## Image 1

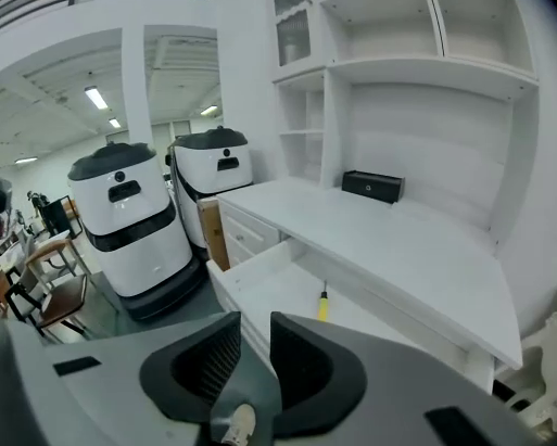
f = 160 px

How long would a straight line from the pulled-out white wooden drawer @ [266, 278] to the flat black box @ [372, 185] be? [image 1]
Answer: Approx. 51.6 cm
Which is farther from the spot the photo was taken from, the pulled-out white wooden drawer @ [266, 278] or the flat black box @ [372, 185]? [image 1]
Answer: The flat black box
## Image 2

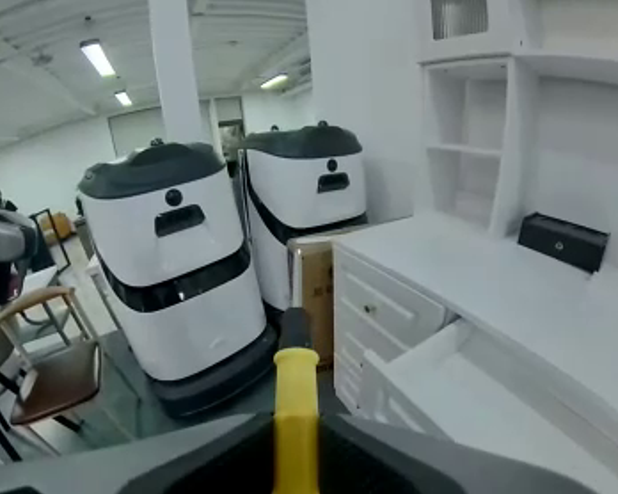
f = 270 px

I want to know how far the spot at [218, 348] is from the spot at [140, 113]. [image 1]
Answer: Approx. 176.5 cm
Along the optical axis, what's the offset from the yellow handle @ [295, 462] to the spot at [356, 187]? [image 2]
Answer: Approx. 108.1 cm
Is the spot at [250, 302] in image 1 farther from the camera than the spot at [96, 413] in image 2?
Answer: No
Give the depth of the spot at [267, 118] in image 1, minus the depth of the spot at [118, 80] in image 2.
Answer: -209.4 cm
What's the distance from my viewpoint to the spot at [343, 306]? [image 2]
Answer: Approx. 77.7 cm
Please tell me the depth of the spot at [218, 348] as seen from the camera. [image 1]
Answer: Approx. 7.0 cm
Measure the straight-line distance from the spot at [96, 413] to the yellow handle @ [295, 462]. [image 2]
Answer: Approx. 148.9 cm
